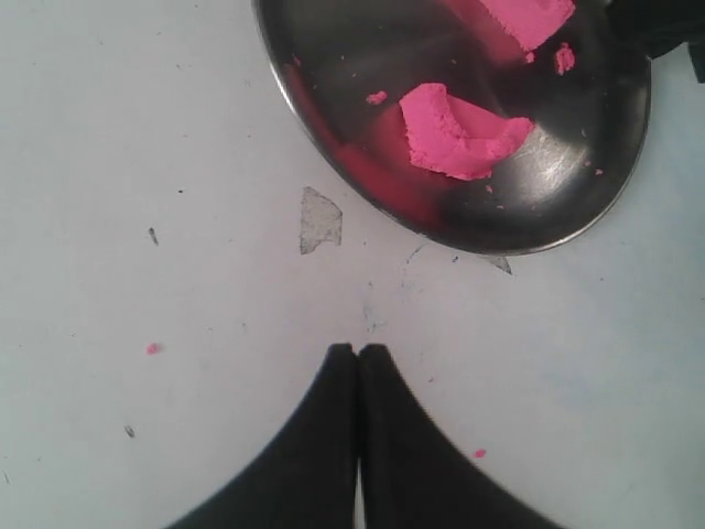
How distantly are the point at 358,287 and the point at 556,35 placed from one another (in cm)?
19.7

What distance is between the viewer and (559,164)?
31.9cm

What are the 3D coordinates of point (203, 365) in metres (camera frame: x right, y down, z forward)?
(-0.061, 0.052, 0.224)

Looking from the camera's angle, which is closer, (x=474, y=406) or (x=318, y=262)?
(x=318, y=262)

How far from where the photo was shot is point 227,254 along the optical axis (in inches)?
9.28

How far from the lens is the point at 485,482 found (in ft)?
0.228

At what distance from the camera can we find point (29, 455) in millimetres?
194

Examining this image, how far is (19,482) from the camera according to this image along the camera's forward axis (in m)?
0.192

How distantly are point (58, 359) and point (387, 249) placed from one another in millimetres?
148

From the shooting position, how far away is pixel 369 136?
0.892 ft

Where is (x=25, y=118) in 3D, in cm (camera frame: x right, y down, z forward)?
(-12.5, -4.7, 21.1)

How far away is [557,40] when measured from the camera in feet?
1.067

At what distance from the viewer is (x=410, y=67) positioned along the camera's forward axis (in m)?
0.291

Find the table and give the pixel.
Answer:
[153,348]

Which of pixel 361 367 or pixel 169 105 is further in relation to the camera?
pixel 169 105

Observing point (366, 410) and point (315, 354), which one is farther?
point (315, 354)

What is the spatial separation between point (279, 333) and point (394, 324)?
59 millimetres

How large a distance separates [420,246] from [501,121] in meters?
0.077
